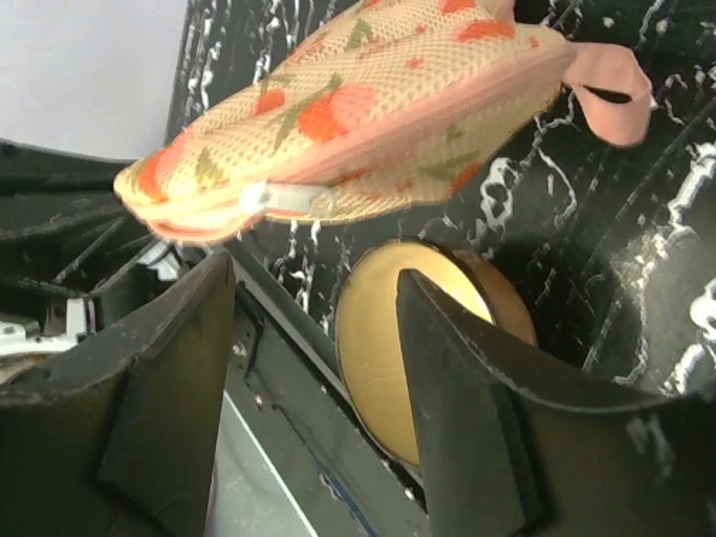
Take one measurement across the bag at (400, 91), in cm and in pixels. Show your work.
True size ≈ 16.7 cm
Opposite edges: (117, 177), (568, 41)
Apparent size = √((568 - 117)² + (177 - 41)²) = 471 px
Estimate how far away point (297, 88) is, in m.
0.196
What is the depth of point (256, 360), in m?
0.565
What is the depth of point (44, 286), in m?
0.241
